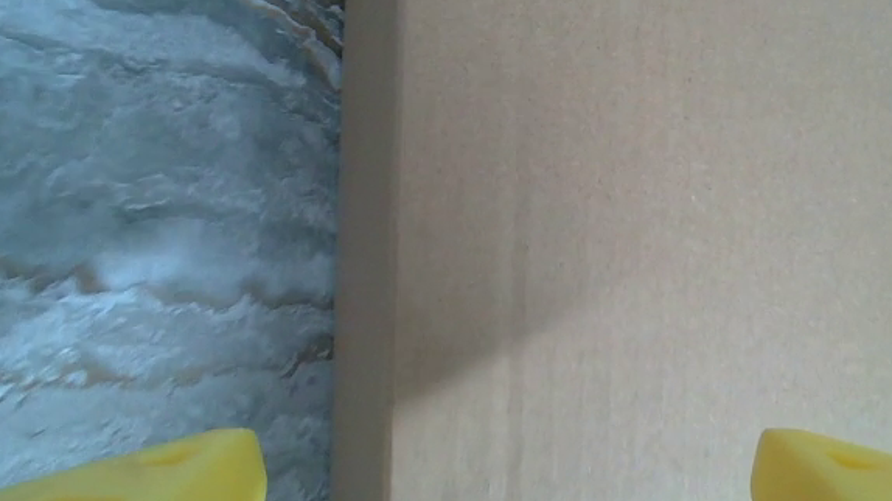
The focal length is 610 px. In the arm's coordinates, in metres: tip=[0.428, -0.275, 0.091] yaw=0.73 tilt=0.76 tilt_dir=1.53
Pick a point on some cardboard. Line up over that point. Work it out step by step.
Cardboard: pixel (665, 115)
Where the gripper would land: (452, 438)
Error right in the image ≈ 0.052 m
Error up in the image ≈ 0.065 m
Image right, in the arm's axes = (cos(yaw), sin(yaw)) = (cos(0.73), sin(0.73)) = (0.745, 0.667)
Image up, in the arm's axes = (-sin(yaw), cos(yaw)) = (-0.667, 0.745)
Move = error right × image right + error up × image up = 0.052 × (0.745, 0.667) + 0.065 × (-0.667, 0.745) = (-0.005, 0.083) m
Target = tip + move = (0.428, -0.275) + (-0.005, 0.083) = (0.423, -0.192) m
Distance to move = √((-0.005)² + 0.083²) = 0.083 m
Lined up to begin with (within 0.02 m)? 0.083 ≥ 0.02, so no
